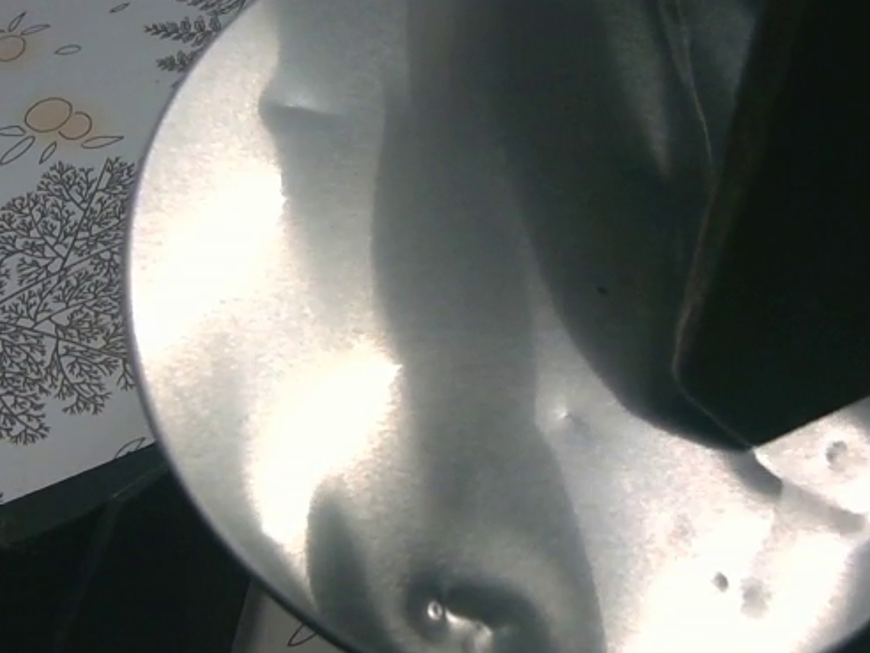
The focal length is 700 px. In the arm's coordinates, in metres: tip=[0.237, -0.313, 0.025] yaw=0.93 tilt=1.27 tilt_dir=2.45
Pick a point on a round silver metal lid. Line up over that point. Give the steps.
Round silver metal lid: pixel (423, 188)
Going straight down, the gripper lands at: (487, 410)
Error right in the picture ≈ -0.018 m
Error up in the picture ≈ -0.003 m
Picture right, in the arm's axes = (cos(yaw), sin(yaw)) = (cos(0.93), sin(0.93)) = (0.598, 0.802)
Picture up, in the arm's axes = (-sin(yaw), cos(yaw)) = (-0.802, 0.598)
Move = error right × picture right + error up × picture up = -0.018 × (0.598, 0.802) + (-0.003) × (-0.802, 0.598) = (-0.008, -0.016) m
Target = tip + move = (0.237, -0.313) + (-0.008, -0.016) = (0.229, -0.329) m
Distance to move = √((-0.008)² + (-0.016)²) = 0.018 m
Already lined up (within 0.02 m)? 0.018 < 0.02, so yes
